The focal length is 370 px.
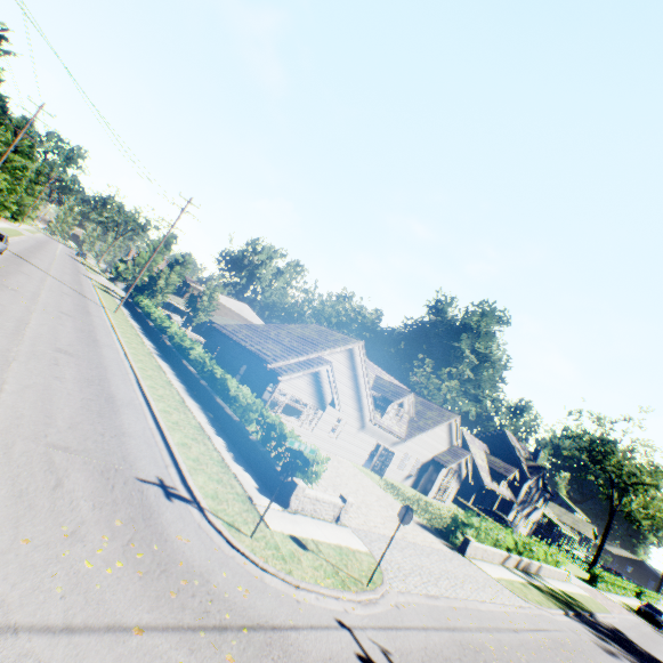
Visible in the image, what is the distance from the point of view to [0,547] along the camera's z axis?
472 centimetres

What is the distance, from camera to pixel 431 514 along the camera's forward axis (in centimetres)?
2573

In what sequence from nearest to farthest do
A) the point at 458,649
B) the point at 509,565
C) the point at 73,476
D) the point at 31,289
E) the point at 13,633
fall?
the point at 13,633, the point at 73,476, the point at 458,649, the point at 31,289, the point at 509,565

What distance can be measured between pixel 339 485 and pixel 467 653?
9671mm

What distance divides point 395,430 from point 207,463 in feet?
69.2

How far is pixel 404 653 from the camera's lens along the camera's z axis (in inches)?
310

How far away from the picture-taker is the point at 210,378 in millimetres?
20701

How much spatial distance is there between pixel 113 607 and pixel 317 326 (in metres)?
23.9

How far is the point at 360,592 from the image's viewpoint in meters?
9.01

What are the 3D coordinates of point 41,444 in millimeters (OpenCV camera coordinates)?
(-6066, 2374, 7407)

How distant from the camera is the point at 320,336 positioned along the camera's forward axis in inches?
1025

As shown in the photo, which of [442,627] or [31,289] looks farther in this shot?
[31,289]

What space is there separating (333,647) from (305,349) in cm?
1728

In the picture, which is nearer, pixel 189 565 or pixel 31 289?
pixel 189 565

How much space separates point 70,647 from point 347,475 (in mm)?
19177

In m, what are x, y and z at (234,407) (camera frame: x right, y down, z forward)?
(-4.63, 3.66, 17.18)

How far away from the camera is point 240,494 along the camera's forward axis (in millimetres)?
10425

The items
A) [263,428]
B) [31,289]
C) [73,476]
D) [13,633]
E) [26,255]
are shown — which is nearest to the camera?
[13,633]

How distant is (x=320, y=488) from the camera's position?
16.0 meters

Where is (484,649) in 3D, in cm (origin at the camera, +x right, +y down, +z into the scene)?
(423, 885, 1020)

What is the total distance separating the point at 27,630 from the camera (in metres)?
3.97

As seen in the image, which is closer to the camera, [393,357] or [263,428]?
[263,428]

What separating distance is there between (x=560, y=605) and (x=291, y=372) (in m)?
20.2
